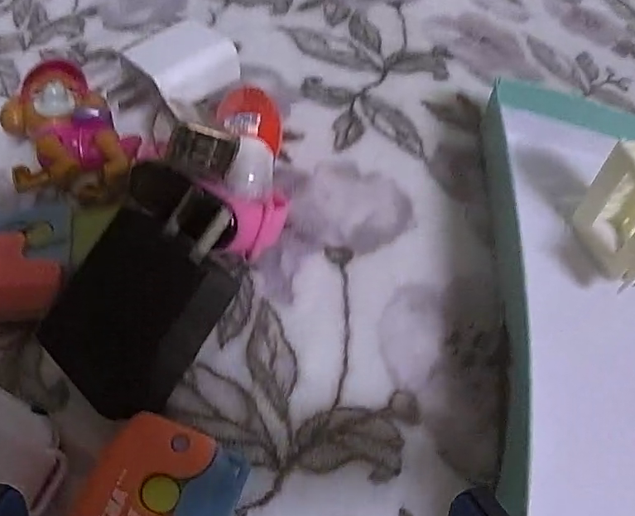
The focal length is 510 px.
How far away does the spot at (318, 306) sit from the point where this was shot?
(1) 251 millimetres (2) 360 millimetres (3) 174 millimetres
3
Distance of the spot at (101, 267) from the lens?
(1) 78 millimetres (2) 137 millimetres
2
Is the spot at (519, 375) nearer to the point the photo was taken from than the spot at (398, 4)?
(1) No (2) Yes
2
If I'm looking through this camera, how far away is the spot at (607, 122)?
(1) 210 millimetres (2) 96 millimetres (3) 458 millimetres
1
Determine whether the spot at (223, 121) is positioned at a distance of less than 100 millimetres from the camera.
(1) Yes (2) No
2
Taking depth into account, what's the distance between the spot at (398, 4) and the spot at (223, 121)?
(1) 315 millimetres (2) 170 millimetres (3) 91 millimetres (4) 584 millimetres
2
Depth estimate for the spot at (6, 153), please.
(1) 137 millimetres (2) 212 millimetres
2
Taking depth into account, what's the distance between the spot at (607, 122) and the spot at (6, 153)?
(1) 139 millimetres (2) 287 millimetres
2
